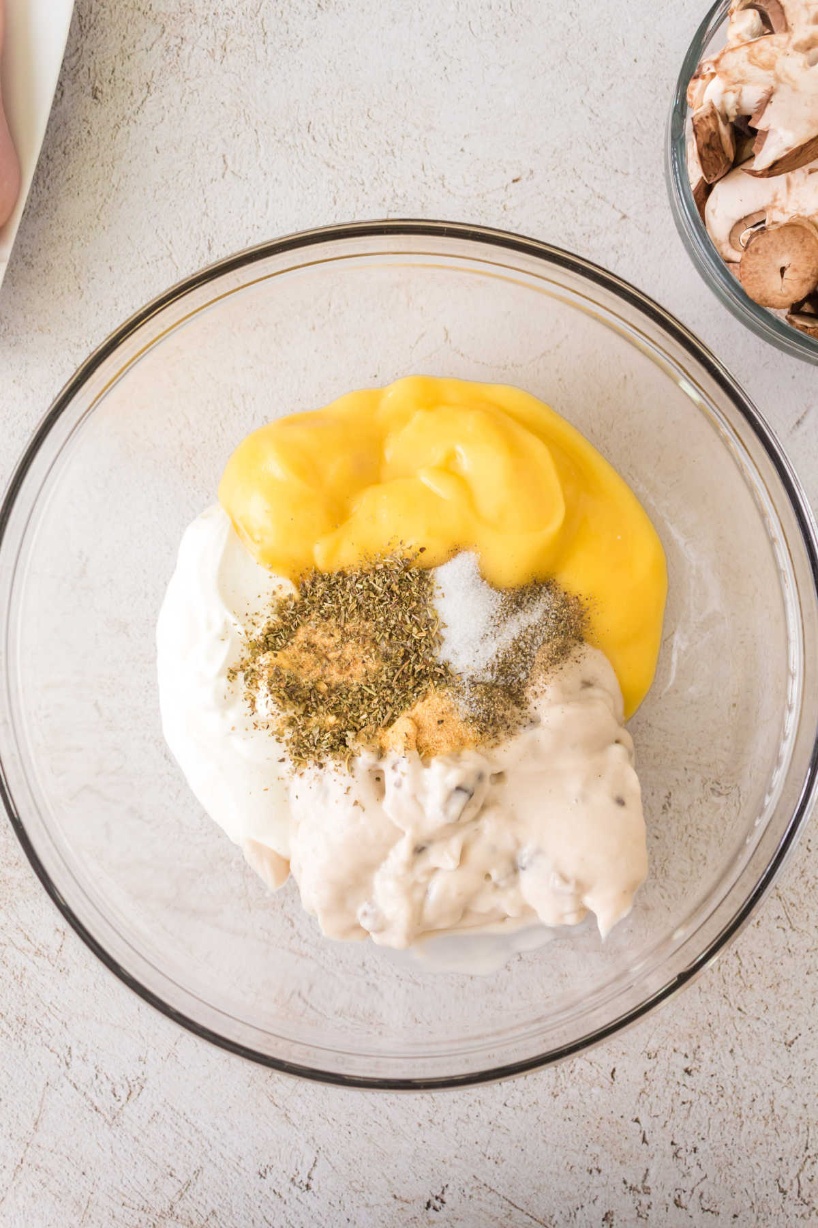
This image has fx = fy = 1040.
what is distance of the seasoning mound seen at [403, 658] to the camera
I need it in mm. Tell me briefly.

Depth: 311 mm.

For this image, determine the depth of the white creamy mixture seen at [403, 806]. I need it in mm. Answer in a sentence.

It's roughly 306 mm from the lens.

Determine the distance from the salt pile seen at [481, 618] to the seasoning mound seen at [403, 658]. I need it in mm. Answer in a sentence.

It's about 27 mm.

What's the camera depth reading for the sliced mushroom seen at [736, 210]? I need it in mm. Answer in a sentence.

It's about 335 mm away.

